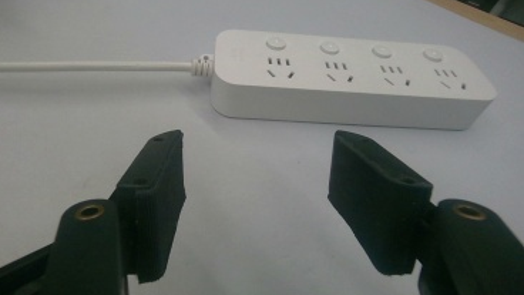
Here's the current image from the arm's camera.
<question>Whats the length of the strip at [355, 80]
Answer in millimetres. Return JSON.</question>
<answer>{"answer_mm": 204}</answer>
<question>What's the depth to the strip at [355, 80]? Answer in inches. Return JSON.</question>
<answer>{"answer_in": 8.4}</answer>
